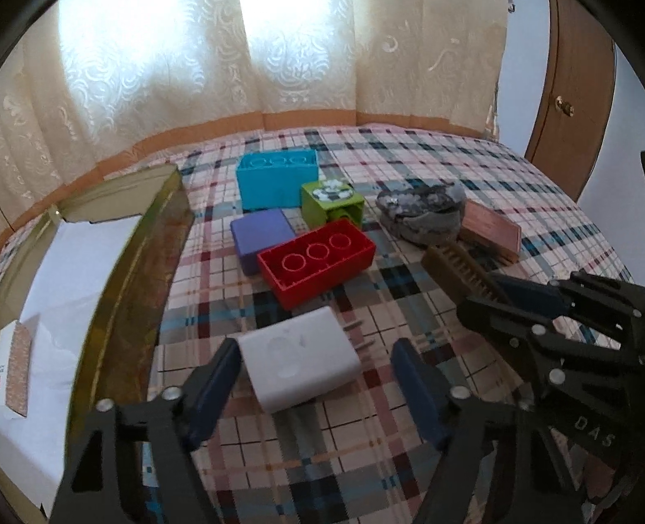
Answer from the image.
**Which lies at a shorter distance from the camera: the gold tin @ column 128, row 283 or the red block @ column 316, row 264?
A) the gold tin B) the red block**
A)

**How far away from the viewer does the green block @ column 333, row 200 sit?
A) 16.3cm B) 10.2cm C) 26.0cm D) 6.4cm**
A)

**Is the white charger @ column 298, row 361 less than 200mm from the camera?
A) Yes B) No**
A)

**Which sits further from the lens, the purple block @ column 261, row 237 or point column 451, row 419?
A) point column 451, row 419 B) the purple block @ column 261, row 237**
B)

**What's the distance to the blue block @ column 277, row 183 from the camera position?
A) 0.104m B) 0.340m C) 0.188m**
C)

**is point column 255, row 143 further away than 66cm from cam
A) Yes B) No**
B)

